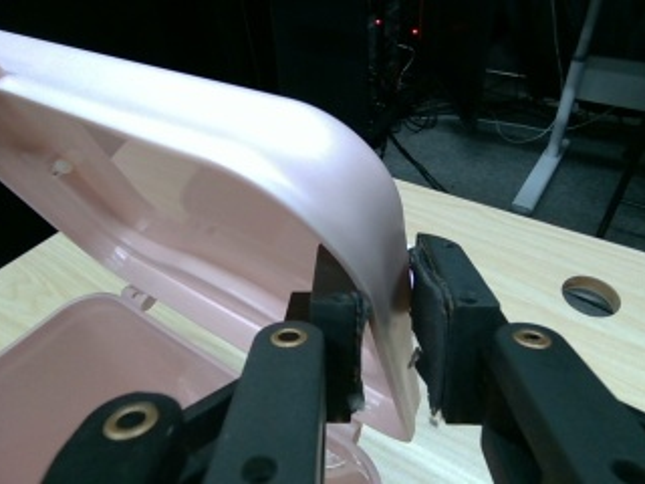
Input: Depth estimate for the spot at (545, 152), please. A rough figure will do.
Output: 1.64 m
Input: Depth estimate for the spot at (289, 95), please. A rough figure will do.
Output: 1.68 m
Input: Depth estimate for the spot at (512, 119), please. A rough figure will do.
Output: 1.89 m
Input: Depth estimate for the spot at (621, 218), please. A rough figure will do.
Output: 1.37 m
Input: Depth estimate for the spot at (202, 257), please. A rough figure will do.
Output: 0.24 m
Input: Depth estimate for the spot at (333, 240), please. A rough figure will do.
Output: 0.08 m
